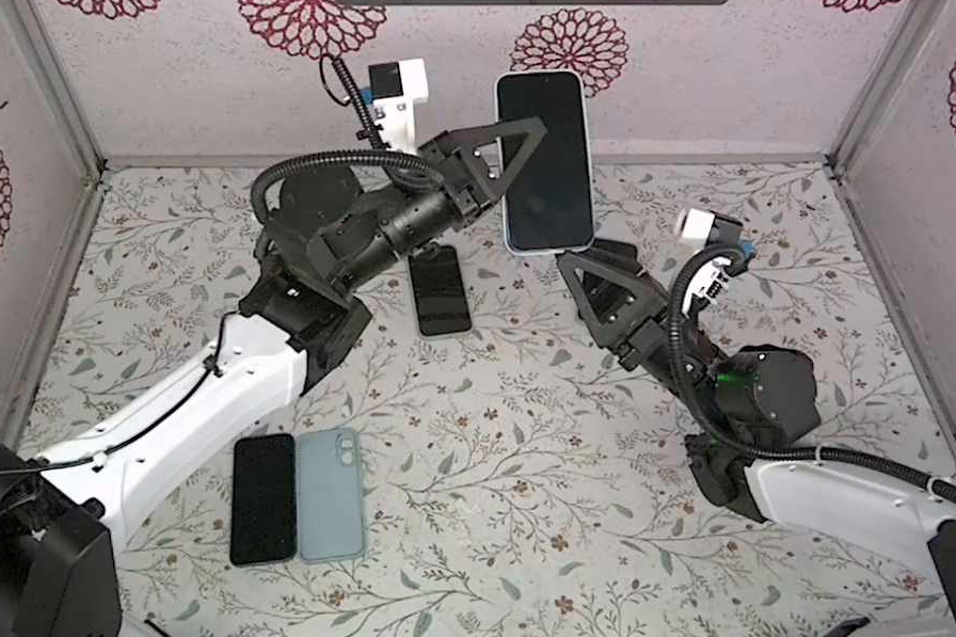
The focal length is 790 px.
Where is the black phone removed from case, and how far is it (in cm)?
(264, 468), 91.0 cm
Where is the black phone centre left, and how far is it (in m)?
(441, 298), 1.064 m
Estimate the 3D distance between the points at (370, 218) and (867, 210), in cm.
98.7
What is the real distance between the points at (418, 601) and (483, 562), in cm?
8.0
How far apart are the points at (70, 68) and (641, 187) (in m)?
0.856
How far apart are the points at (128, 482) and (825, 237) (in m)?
1.029
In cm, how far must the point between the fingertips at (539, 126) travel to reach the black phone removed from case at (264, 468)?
52.3
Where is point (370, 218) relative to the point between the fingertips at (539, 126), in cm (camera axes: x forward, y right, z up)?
-8.4, -13.1, -7.7
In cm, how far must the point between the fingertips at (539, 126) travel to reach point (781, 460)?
32.1
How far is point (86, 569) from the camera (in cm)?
42.2
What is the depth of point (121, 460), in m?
0.462
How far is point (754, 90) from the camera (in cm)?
119.7
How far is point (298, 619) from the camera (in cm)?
82.3
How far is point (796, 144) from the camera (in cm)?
127.1
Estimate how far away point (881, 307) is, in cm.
107.4
